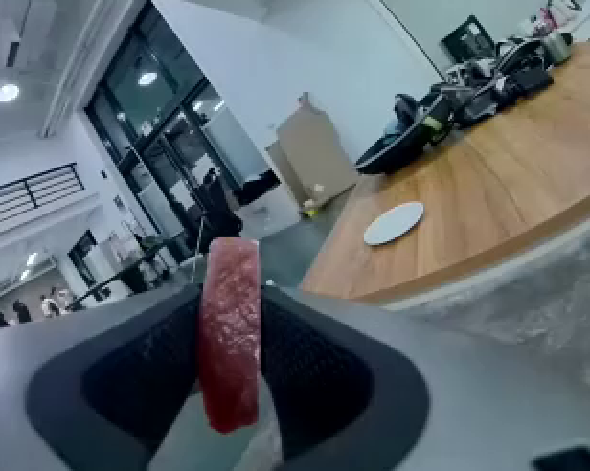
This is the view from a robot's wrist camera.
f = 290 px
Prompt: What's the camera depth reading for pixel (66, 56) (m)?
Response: 3.66 metres

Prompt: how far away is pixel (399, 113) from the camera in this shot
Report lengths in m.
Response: 1.03 metres

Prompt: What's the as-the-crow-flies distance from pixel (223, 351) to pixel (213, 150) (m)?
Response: 4.78 metres

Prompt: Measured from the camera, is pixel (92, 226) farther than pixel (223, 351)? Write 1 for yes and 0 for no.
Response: 1

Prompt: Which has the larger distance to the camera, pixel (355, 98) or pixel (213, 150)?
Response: pixel (213, 150)

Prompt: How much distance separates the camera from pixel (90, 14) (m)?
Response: 3.06 metres

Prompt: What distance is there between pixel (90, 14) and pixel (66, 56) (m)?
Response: 1.20 metres

